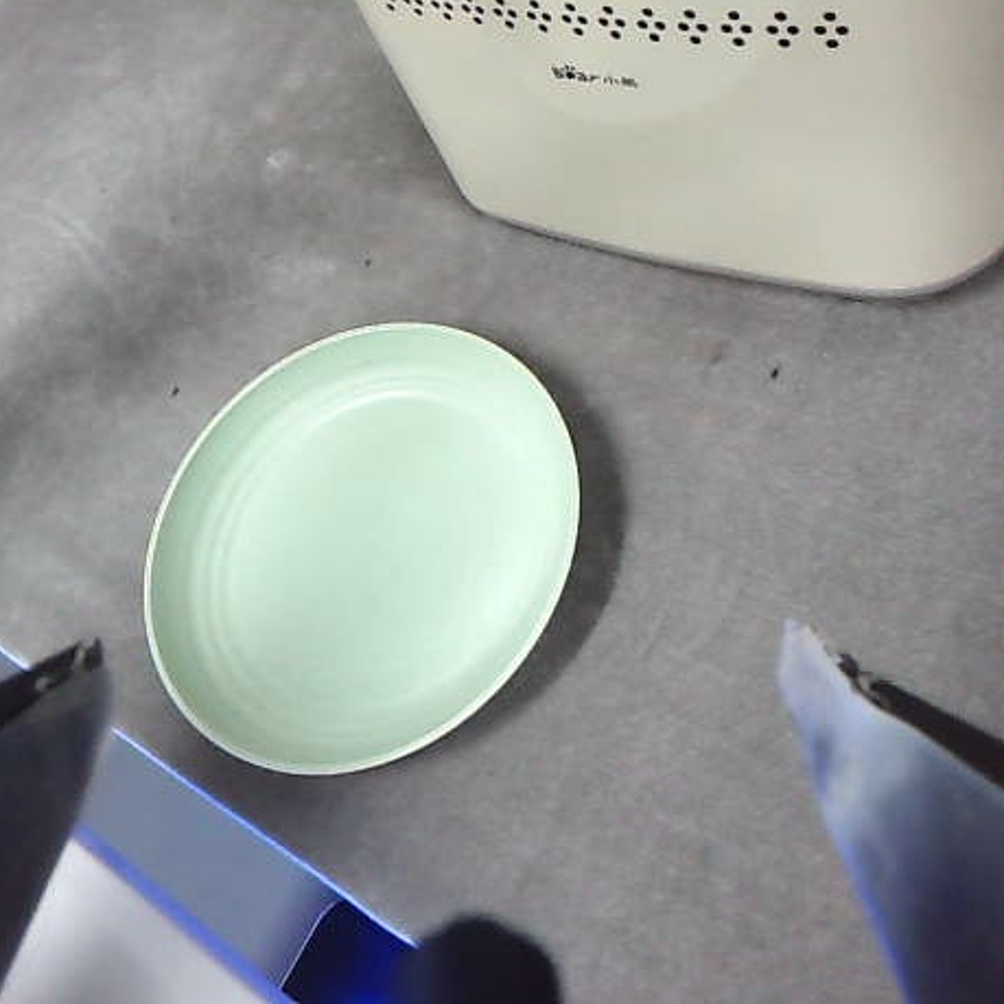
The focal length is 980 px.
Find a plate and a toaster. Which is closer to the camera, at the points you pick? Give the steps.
Plate: at (366, 532), depth ≈ 43.1 cm
Toaster: at (843, 123), depth ≈ 30.1 cm
Compare the depths: 30.1 < 43.1
Closer: toaster
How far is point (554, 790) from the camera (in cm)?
35.8
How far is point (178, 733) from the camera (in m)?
0.429
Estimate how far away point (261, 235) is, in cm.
54.3
